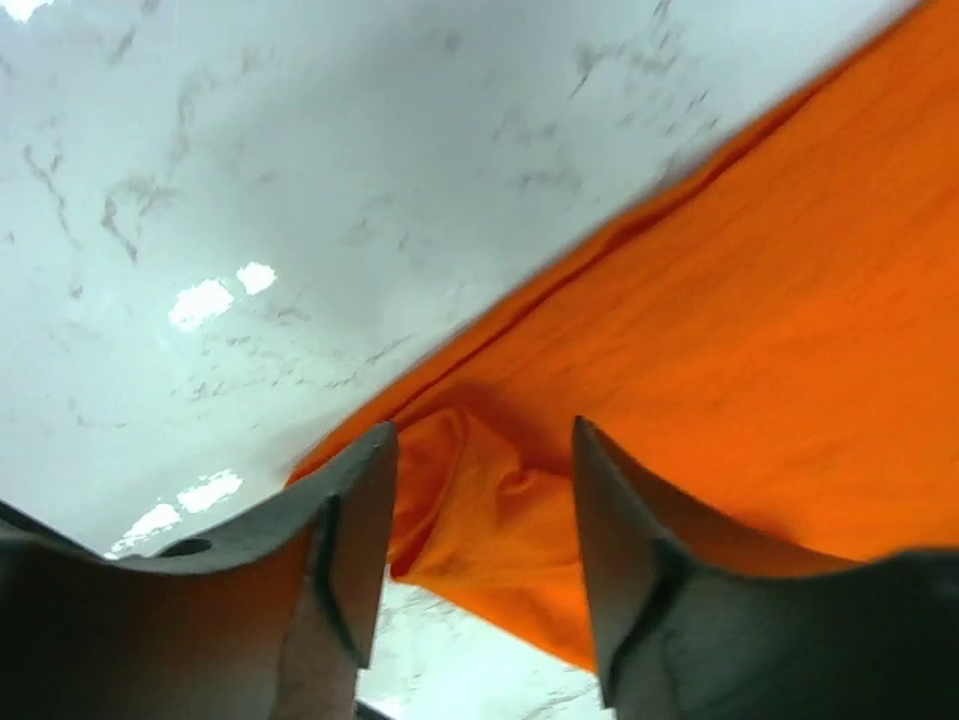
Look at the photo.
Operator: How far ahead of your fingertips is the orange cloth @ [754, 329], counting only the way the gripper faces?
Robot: About 47 millimetres.
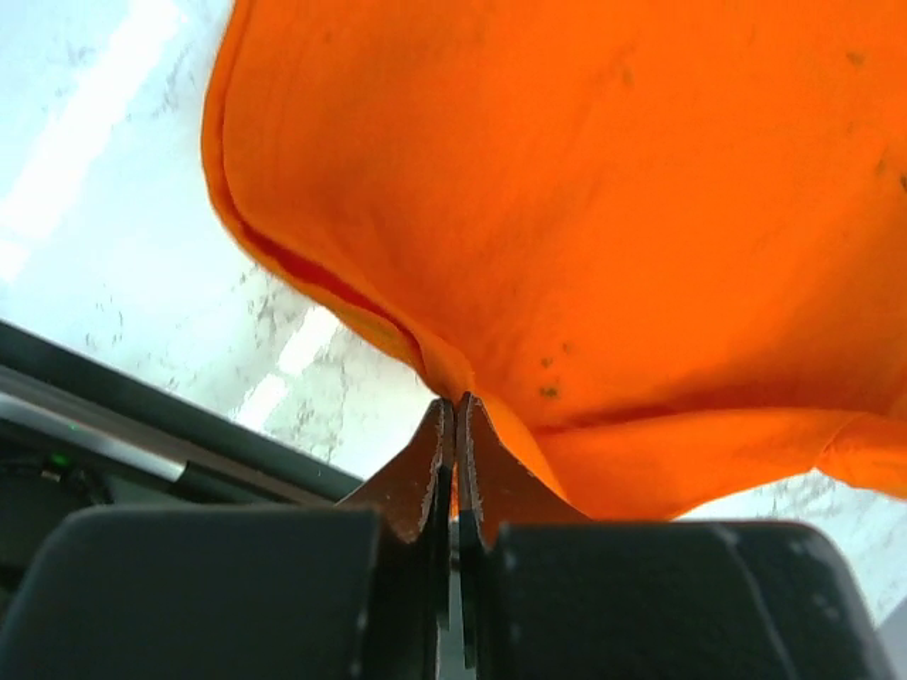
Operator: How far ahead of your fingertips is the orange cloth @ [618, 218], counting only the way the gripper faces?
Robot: About 154 millimetres.
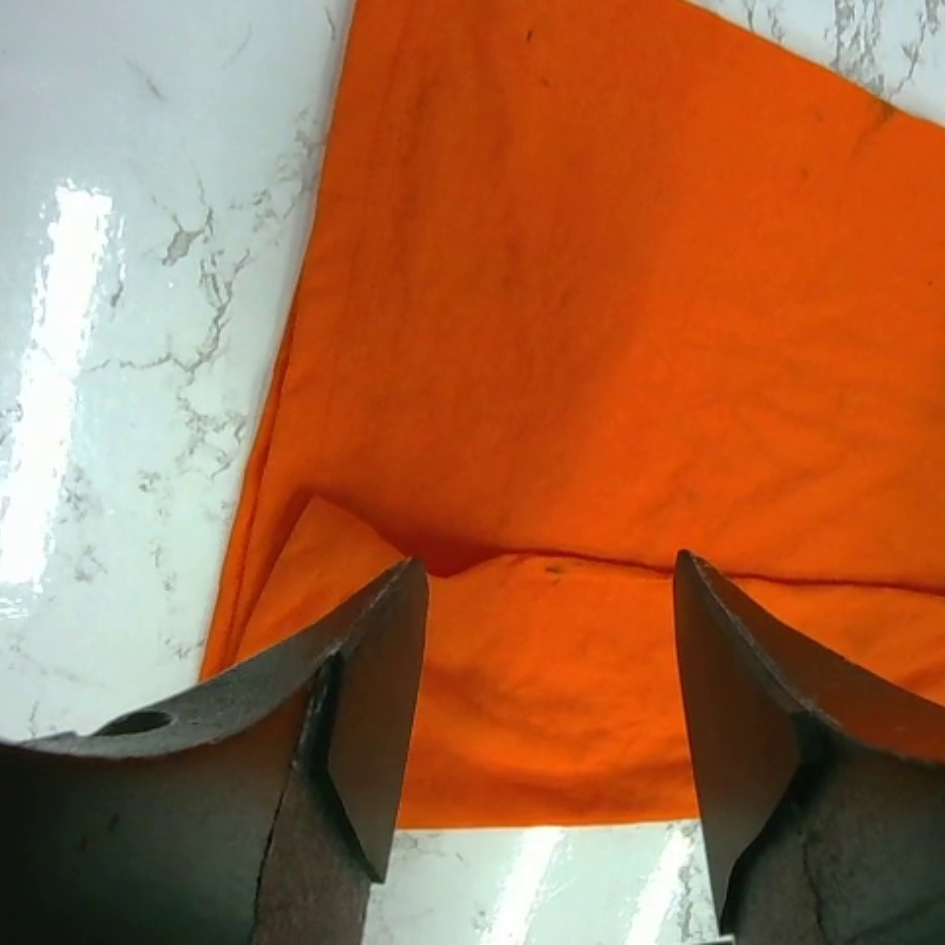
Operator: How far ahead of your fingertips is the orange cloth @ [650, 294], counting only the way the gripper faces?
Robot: About 141 millimetres.
